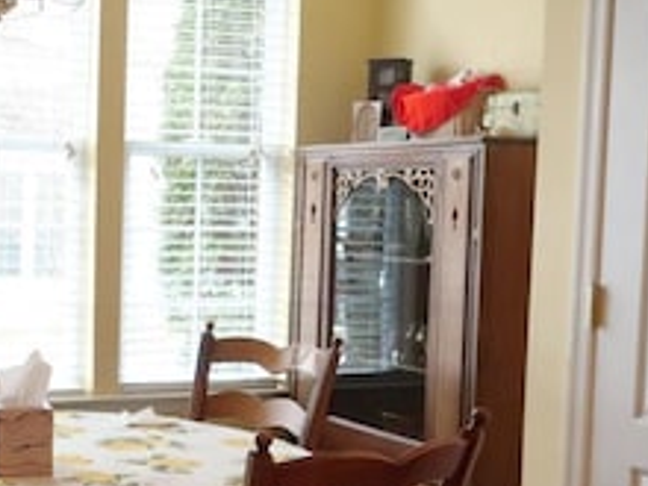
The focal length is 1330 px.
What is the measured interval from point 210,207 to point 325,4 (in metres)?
0.86

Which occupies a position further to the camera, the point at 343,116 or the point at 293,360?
the point at 343,116

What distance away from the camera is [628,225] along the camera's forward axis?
10.1ft

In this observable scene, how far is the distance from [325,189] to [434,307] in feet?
2.27

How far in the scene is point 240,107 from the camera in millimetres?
4945

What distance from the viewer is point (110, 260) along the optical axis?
15.1 ft

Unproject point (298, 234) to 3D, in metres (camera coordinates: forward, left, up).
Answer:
(4.81, 0.09, 0.03)

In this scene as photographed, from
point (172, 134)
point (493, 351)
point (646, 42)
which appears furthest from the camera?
point (172, 134)

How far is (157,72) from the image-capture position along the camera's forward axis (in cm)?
475

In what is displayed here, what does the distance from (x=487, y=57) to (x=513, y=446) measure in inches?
51.4

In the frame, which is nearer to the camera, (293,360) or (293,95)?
(293,360)

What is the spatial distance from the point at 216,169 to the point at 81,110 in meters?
0.58

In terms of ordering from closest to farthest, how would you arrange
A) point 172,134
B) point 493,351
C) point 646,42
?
point 646,42 < point 493,351 < point 172,134

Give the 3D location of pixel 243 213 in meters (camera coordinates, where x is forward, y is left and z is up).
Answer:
(4.99, 0.30, 0.11)

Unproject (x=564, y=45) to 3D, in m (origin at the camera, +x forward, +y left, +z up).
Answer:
(3.26, -0.54, 0.45)

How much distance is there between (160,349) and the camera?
15.7 feet

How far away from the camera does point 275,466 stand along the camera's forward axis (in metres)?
1.86

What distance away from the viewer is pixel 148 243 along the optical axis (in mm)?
4769

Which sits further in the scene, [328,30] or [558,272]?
[328,30]

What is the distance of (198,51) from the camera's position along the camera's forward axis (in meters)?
4.83

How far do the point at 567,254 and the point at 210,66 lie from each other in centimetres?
202

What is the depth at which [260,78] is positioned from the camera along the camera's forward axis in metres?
4.98

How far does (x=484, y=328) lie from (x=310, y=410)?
1018 millimetres
